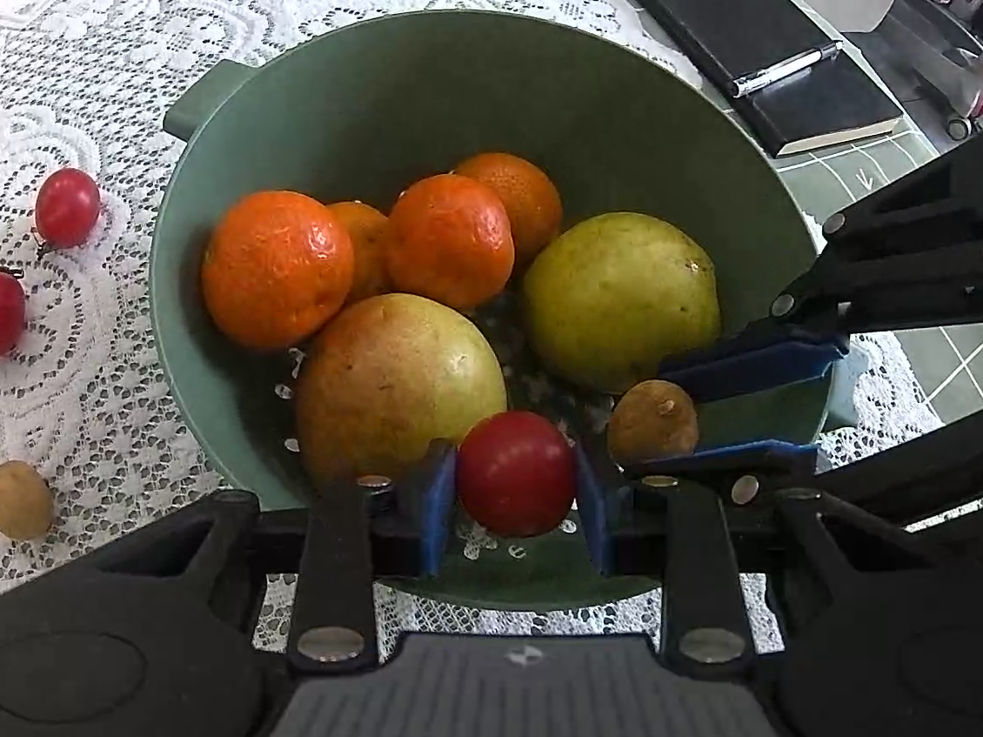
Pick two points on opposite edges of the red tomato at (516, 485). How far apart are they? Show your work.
True size ≈ 3.0 cm
Edge pixels: (516, 411), (516, 538)
Apparent size = 538 - 411 = 127 px
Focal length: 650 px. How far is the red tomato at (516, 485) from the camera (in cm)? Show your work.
Depth = focal length * true size / apparent size = 650 * 3.0 / 127 = 15.4 cm
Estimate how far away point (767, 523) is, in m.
0.097
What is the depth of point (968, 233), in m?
0.128
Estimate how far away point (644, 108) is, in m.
0.233
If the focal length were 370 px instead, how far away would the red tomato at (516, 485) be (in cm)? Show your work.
Depth = focal length * true size / apparent size = 370 * 3.0 / 127 = 8.7 cm
